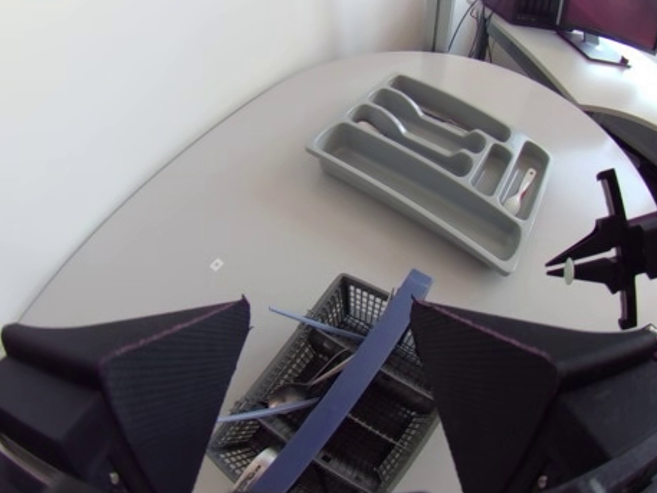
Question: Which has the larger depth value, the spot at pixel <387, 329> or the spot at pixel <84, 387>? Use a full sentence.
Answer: Comparing the spot at pixel <387, 329> with the spot at pixel <84, 387>, the object at greater depth is the spot at pixel <387, 329>.

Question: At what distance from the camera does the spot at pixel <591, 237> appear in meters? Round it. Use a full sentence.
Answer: Judging by eye, the spot at pixel <591, 237> is 0.24 meters from the camera.

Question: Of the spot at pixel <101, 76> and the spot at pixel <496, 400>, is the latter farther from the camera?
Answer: No.

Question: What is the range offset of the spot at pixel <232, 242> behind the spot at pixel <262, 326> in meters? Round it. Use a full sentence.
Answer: Seen from the camera, the spot at pixel <232, 242> lies further off than the spot at pixel <262, 326> by about 0.07 meters.

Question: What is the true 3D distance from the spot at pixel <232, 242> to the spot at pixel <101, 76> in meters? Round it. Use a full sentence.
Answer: In the real scene, the spot at pixel <232, 242> and the spot at pixel <101, 76> are separated by 0.36 meters, point to point.

